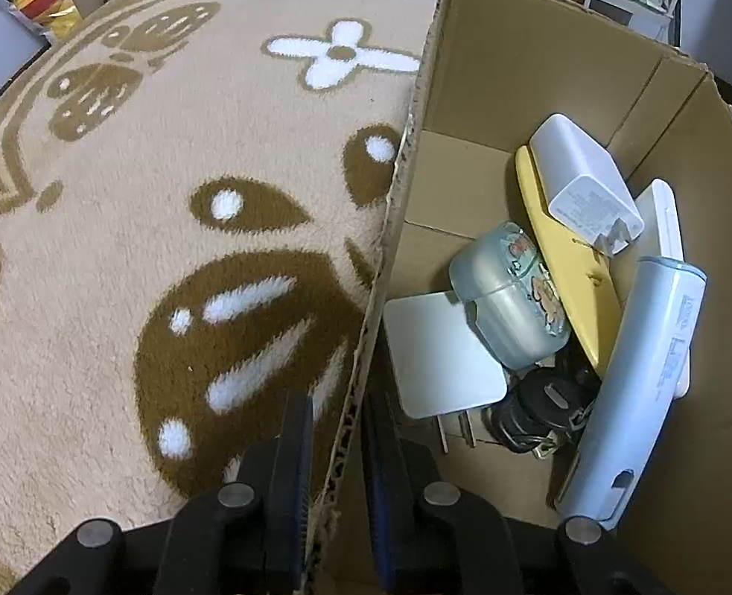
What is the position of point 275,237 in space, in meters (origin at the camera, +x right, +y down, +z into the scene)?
(-0.044, -0.029, 0.219)

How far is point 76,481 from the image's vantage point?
0.164 metres

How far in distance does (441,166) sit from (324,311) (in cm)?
10.6

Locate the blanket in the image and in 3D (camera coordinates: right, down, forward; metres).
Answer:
(45, 262), at (-0.179, -0.019, 0.211)

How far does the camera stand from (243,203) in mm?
228

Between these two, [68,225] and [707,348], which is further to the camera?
[68,225]

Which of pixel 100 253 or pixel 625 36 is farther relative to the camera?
pixel 100 253

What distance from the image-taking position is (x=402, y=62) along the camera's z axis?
290 millimetres

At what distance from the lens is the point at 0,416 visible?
0.564 ft

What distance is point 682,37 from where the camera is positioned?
0.905 meters

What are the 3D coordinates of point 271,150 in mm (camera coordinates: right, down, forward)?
(-52, -82, 245)

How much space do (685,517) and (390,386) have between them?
0.136 metres

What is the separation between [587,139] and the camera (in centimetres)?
21.7

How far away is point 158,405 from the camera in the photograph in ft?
0.595

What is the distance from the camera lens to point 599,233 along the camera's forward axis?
0.200 meters

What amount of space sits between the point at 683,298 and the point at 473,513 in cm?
12.6

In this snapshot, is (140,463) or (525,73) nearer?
(140,463)

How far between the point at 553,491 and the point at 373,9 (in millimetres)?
369
